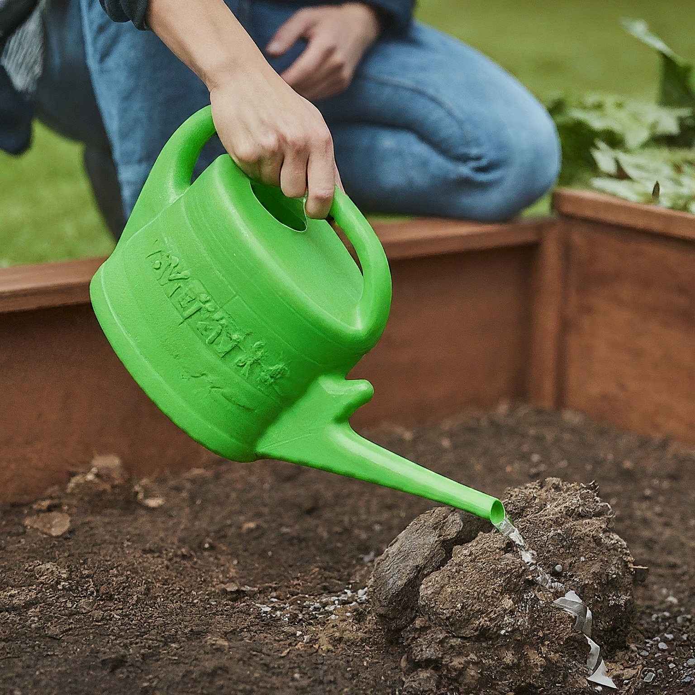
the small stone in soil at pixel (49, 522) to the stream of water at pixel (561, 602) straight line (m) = 0.54
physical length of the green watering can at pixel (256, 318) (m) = 0.42
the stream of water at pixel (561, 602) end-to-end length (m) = 0.18
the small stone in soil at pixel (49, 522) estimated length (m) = 0.05
